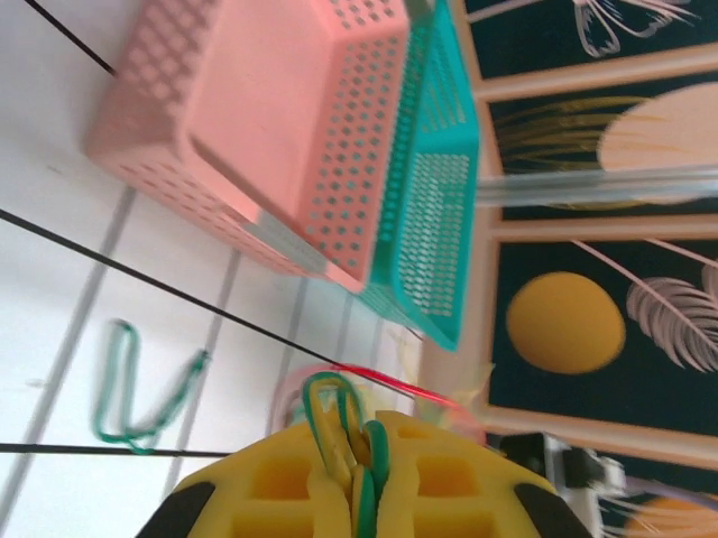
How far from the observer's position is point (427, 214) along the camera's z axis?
2.115 feet

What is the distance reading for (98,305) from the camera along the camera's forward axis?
24.4 centimetres

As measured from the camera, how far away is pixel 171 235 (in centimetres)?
28.8

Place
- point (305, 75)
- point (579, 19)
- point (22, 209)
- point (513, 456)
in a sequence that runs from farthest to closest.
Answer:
point (579, 19) → point (305, 75) → point (513, 456) → point (22, 209)

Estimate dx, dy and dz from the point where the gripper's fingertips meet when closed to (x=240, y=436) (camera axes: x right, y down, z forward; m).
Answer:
(-0.095, 0.098, 0.260)

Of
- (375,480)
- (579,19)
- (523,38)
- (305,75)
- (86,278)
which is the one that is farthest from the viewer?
(523,38)

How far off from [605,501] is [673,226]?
455mm

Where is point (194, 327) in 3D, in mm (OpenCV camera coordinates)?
(-113, 39, 309)

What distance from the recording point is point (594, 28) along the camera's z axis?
53.7cm

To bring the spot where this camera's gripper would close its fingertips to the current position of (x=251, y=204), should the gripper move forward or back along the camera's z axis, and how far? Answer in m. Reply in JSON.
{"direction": "forward", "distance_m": 0.140}

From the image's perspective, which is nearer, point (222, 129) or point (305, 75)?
point (222, 129)

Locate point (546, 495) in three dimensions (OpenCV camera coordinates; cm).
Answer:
(2.6, 3.1, 6.1)

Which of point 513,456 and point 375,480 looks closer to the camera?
point 375,480

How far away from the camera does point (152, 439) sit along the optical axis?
27.8cm

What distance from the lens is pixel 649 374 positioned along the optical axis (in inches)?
26.63

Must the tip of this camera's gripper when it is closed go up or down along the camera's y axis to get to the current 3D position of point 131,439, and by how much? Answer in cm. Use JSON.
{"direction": "down", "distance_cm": 6.7}

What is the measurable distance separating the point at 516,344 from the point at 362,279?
1.661ft

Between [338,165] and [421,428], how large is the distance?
35.7 cm

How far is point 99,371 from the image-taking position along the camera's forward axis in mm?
246

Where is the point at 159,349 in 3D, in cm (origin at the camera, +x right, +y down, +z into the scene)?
(-12.6, 5.0, 28.2)

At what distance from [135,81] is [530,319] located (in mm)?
715

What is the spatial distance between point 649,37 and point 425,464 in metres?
0.659

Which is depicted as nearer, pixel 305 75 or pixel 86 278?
pixel 86 278

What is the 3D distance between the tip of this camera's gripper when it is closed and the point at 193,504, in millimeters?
42

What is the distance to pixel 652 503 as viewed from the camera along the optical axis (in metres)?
0.616

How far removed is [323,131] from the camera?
17.08 inches

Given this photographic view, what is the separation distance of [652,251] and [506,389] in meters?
0.337
